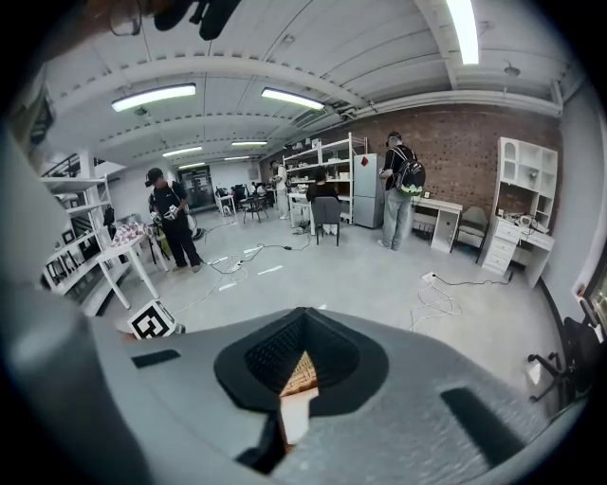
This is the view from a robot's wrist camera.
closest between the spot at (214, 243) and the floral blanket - not found
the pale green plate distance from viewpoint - not found
